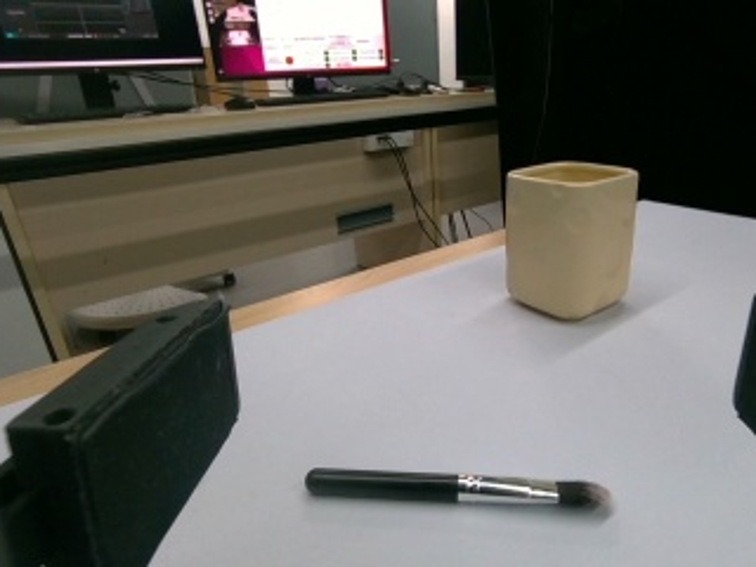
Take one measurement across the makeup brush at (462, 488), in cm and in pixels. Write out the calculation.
Actual size ≈ 14.1 cm
Opposite edges: (305, 482), (607, 494)
Apparent size = sqrt((607 - 305)^2 + (494 - 482)^2) = 302 px
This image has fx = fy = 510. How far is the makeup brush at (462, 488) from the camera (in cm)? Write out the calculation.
Depth = focal length * actual size / apparent size = 510 * 14.1 / 302 = 23.8 cm
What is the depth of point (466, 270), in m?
0.523
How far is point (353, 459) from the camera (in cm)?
27.1
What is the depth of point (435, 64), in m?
3.694
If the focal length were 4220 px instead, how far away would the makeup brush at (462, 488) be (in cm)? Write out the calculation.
Depth = focal length * actual size / apparent size = 4220 * 14.1 / 302 = 197.0 cm
